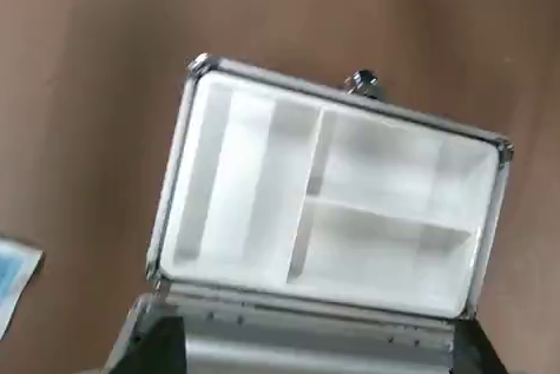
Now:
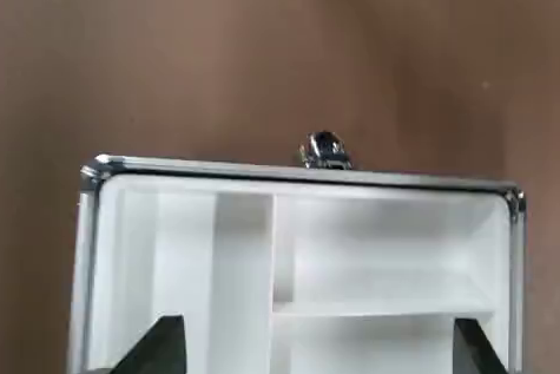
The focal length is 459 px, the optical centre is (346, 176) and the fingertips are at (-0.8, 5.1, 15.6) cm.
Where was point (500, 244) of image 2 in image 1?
[486, 185]
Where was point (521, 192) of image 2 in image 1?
[510, 145]
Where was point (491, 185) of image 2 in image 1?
[488, 136]
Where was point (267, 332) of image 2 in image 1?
[298, 209]
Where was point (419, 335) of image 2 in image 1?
[410, 241]
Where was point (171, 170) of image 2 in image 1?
[251, 75]
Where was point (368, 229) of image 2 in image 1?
[386, 150]
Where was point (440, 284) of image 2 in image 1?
[434, 205]
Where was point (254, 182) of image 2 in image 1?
[306, 96]
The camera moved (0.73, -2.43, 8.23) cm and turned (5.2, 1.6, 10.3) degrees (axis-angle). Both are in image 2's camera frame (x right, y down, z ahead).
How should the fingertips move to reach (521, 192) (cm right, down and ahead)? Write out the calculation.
Match in image 1: (510, 145)
Lens distortion: small
Corrected for the turn = (510, 145) rotated by (-5.2, -1.6, -10.3) degrees = (491, 159)
Disparity in y = 159 - 192 = -33 px
Pixels from centre = 159 - 176 = -17 px
Depth = (focal length × move down - pixels from centre × move ahead) / disparity = (459 × (-2.43) - (-17) × 8.23) / (-33) = (-1115.37 - (-139.91)) / (-33) = -975.46 / (-33) = 29.6 cm
Right of the camera = (x - centre x) × depth / focal length = (521 - 346) × 29.6 / 459 = 11.3 cm
Down from the camera = (y - centre y) × depth / focal length = (192 - 176) × 29.6 / 459 = 1.0 cm
Offset = (right, down, depth) - fingertips = (11.3, 1.0, 29.6) - (-0.8, 5.1, 15.6) = (12.1, -4.1, 14.0) cm
If I closed now, would that point be between the fingertips? no
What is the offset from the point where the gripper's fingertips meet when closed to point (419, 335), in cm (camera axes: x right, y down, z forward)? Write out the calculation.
Match in image 1: (410, 241)
Lens distortion: small
Corrected for the turn = (410, 241) rotated by (-5.2, -1.6, -10.3) degrees = (412, 272)
Disparity in y = 272 - 335 = -63 px
Pixels from centre = 272 - 176 = 96 px
Depth = (focal length × move down - pixels from centre × move ahead) / disparity = (459 × (-2.43) - 96 × 8.23) / (-63) = (-1115.37 - 790.08) / (-63) = -1905.45 / (-63) = 30.2 cm
Right of the camera = (x - centre x) × depth / focal length = (419 - 346) × 30.2 / 459 = 4.8 cm
Down from the camera = (y - centre y) × depth / focal length = (335 - 176) × 30.2 / 459 = 10.5 cm
Offset = (right, down, depth) - fingertips = (4.8, 10.5, 30.2) - (-0.8, 5.1, 15.6) = (5.6, 5.4, 14.6) cm
If I closed now, would that point be between the fingertips? no
